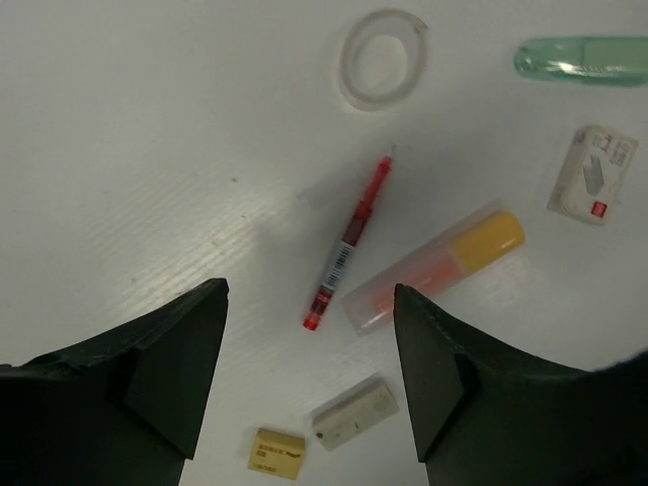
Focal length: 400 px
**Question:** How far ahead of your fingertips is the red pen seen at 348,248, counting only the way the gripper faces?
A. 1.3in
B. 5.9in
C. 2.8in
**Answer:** C.

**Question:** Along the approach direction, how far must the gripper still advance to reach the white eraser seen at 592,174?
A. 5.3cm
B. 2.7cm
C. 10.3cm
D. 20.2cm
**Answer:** C.

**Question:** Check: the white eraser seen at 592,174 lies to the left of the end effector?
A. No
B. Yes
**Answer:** A.

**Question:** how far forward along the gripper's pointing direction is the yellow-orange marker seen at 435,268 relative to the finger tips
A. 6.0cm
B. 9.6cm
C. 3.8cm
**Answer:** A.

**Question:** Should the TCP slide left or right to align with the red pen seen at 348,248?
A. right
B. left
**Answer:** A.

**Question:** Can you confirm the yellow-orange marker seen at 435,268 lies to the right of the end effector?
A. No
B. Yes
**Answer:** B.

